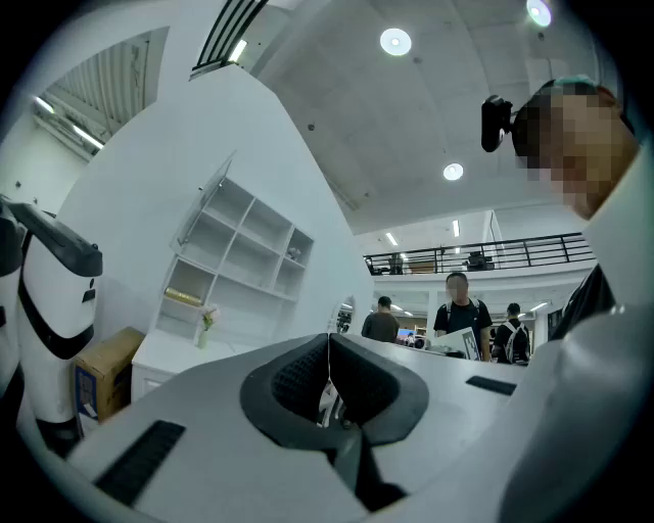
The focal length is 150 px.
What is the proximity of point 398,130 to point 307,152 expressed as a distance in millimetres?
3494

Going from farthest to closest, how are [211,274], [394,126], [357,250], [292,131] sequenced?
[394,126] > [357,250] > [292,131] > [211,274]

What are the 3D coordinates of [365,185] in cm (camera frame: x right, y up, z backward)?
(138.9, 271.2, -514.7)

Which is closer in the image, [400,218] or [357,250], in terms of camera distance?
[357,250]

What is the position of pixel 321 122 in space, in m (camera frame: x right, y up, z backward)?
(-0.158, 4.144, -3.691)

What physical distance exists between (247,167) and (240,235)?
0.79m

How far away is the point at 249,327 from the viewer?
125.4 cm

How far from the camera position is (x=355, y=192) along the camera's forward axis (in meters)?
5.46

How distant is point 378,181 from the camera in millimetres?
4885

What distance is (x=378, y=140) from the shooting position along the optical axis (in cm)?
384.3

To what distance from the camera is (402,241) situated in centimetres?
660.6

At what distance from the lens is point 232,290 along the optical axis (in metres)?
1.18

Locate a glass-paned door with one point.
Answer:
[201,203]

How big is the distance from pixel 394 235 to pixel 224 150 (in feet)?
21.73

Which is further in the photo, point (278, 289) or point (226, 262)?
point (278, 289)

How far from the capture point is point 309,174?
6.305 feet

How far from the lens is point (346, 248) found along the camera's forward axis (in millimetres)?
2408

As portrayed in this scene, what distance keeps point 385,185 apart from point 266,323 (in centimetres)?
549.9
